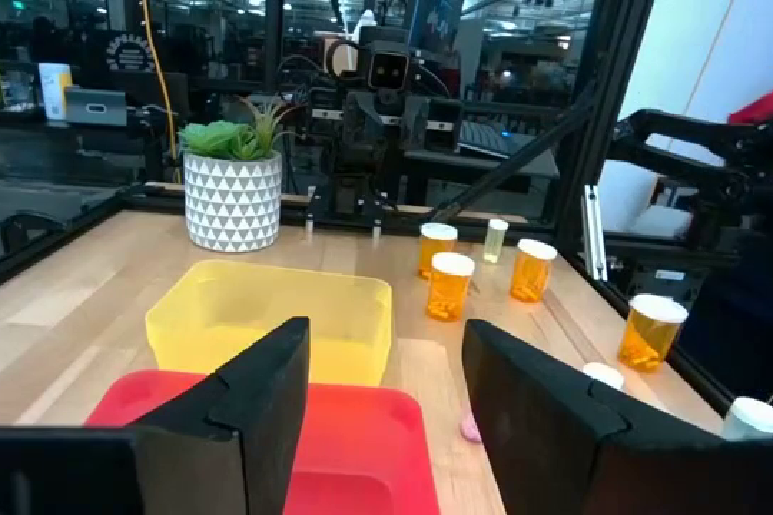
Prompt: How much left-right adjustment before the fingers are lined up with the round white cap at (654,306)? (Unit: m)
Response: Right: 0.286 meters.

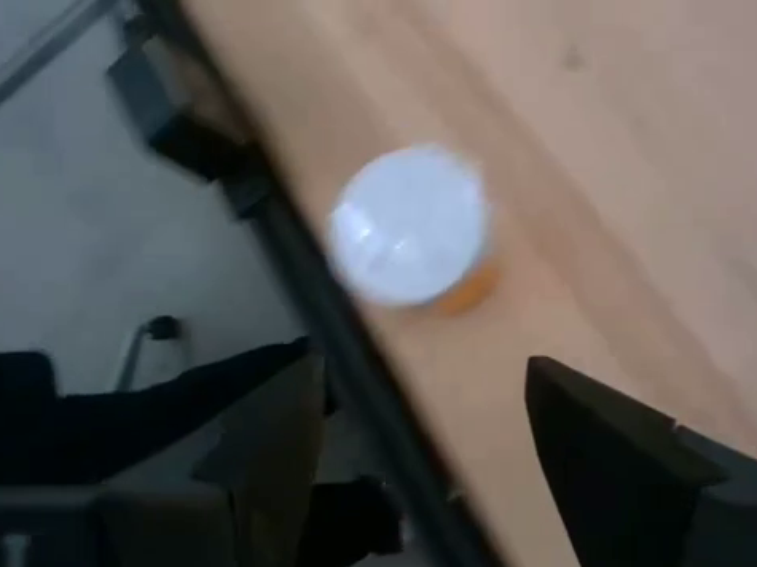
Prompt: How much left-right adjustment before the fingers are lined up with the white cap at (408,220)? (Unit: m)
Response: Left: 0.004 meters.

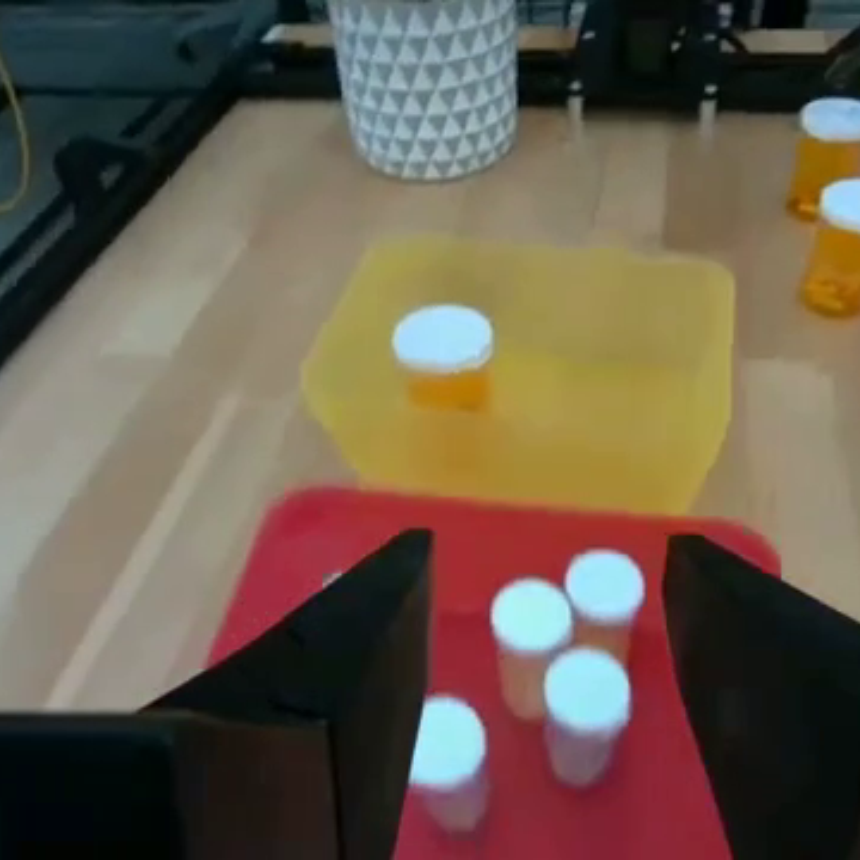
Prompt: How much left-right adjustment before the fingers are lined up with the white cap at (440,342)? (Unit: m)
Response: Left: 0.030 meters.

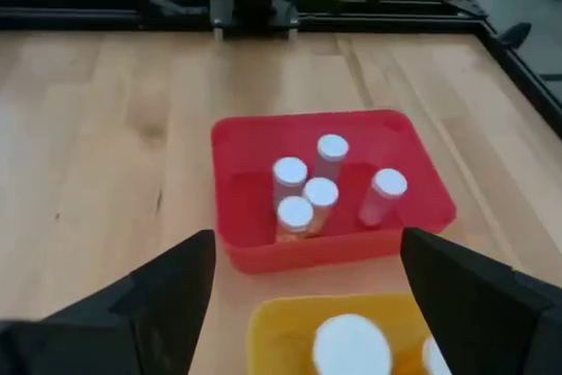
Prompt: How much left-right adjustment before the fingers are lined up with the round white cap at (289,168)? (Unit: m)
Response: Left: 0.004 meters.

